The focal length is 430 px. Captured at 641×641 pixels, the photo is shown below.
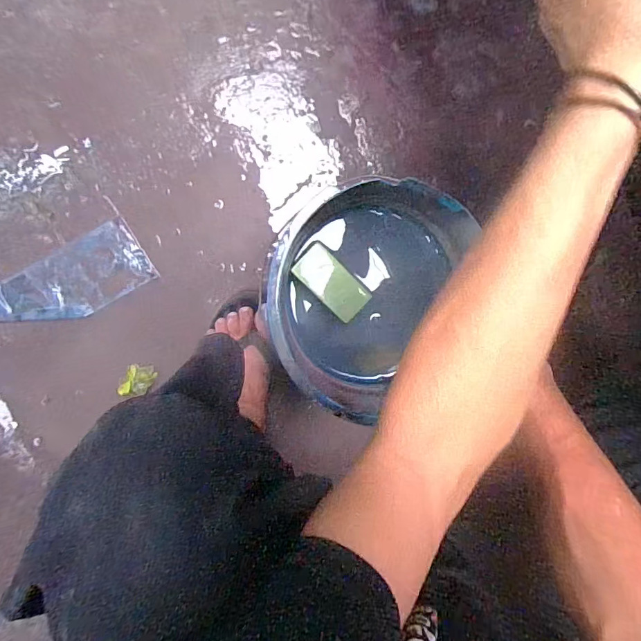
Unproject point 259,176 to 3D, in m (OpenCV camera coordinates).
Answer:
(-0.088, -0.209, 0.630)

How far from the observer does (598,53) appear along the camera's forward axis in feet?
0.685

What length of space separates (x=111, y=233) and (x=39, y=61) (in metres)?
0.232

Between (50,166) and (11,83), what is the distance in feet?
0.359

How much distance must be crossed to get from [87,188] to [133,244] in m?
0.094

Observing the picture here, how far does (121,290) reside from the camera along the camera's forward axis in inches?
25.07

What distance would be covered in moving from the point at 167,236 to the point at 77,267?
0.134 metres

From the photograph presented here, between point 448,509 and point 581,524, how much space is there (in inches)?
5.21

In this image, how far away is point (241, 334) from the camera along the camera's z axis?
62.9cm

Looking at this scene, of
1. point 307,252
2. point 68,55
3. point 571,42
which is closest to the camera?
point 571,42

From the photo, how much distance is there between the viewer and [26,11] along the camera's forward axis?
549mm

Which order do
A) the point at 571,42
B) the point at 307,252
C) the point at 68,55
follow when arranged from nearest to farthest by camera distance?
the point at 571,42
the point at 307,252
the point at 68,55

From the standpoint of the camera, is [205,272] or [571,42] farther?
[205,272]

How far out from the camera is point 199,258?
2.117 feet

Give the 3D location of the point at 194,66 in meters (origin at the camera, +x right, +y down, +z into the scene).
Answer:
(-0.175, -0.353, 0.603)

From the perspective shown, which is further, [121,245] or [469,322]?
[121,245]

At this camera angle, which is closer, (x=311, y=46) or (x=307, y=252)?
(x=307, y=252)

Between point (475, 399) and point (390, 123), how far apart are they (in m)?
0.526

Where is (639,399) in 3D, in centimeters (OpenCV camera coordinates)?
(32.8, 8.1, 44.5)

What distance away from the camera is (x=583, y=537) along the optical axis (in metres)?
0.318

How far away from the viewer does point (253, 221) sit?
0.643 meters

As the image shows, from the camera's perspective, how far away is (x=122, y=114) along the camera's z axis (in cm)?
59.4

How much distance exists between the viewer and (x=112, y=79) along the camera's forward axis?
586mm
